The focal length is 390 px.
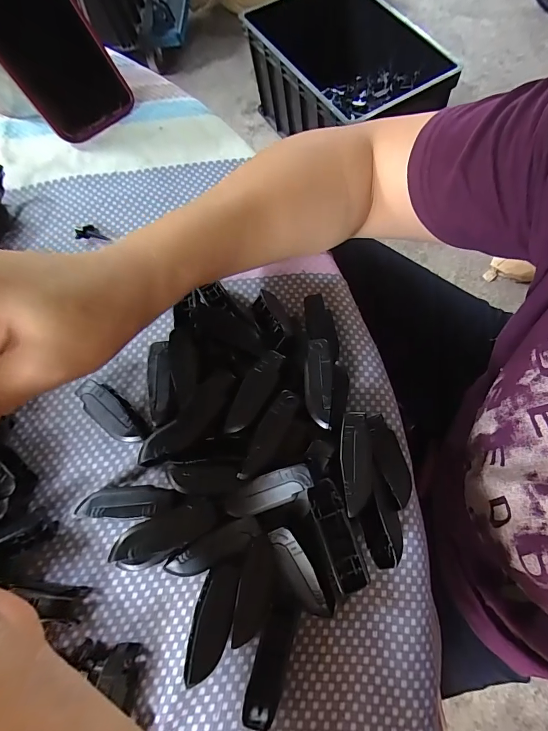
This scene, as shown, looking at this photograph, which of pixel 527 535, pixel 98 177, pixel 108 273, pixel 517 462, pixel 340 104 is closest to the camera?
pixel 108 273

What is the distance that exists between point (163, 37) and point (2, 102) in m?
1.685

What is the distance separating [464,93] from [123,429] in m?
1.975

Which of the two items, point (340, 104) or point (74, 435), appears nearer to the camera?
point (74, 435)

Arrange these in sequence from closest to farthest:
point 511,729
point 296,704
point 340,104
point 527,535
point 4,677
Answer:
point 4,677
point 296,704
point 527,535
point 511,729
point 340,104

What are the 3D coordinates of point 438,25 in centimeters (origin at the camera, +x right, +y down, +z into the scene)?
(74.5, -151.3, 157.8)

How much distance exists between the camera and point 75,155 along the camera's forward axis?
0.365m

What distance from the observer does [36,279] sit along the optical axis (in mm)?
165

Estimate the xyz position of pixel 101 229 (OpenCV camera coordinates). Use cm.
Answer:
(-13.1, -11.0, 33.5)

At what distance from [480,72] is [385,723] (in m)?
2.102

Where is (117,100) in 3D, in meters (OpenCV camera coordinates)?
(-0.149, -0.267, 0.414)

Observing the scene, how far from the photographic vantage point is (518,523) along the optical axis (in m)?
0.238

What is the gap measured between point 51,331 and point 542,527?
0.917ft

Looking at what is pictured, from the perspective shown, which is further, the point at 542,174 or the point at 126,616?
the point at 126,616

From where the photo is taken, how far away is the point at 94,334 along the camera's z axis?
6.95 inches

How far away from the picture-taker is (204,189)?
1.101ft

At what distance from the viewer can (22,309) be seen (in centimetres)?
16.3

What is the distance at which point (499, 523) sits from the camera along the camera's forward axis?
25.5cm

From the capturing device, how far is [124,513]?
236 mm

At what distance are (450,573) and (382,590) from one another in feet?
0.886

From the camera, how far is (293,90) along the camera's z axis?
1171 mm

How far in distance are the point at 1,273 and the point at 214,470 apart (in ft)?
0.454

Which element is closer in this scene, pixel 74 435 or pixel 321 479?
pixel 321 479
